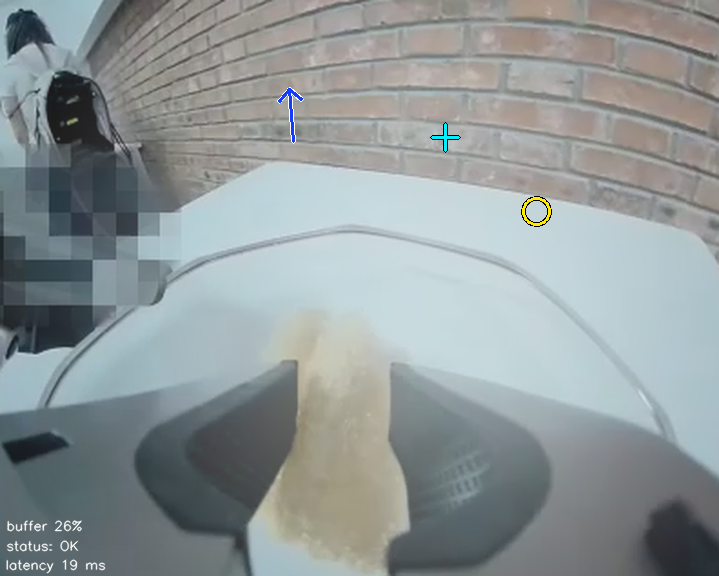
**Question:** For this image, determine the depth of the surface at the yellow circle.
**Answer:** 0.34 m

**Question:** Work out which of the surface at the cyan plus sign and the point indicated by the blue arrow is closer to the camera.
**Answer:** The surface at the cyan plus sign

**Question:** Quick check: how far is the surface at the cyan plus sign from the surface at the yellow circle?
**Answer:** 0.24 m

